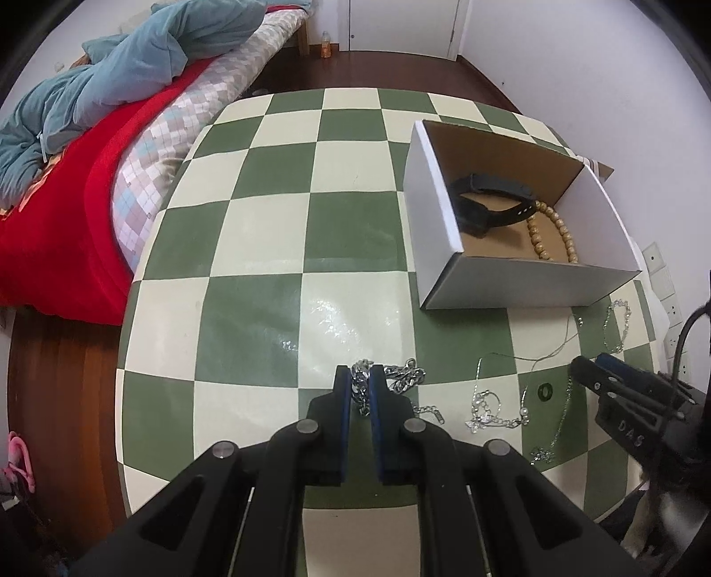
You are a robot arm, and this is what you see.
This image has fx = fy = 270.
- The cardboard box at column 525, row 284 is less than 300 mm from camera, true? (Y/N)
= Y
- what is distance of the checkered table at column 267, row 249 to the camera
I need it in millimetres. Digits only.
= 199
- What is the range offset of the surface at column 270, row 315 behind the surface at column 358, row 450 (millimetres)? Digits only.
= 31
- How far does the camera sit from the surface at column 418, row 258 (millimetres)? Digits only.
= 183
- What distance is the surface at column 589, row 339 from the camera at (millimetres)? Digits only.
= 177
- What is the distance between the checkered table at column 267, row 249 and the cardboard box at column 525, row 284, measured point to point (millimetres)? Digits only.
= 184
